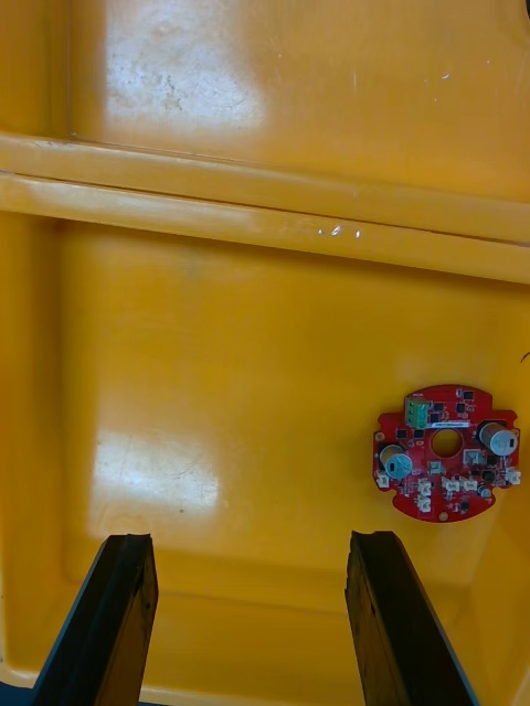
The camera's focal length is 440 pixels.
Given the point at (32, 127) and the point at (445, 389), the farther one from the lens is the point at (445, 389).
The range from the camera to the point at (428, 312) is 25.4 cm.
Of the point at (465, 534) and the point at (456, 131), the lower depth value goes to the point at (456, 131).
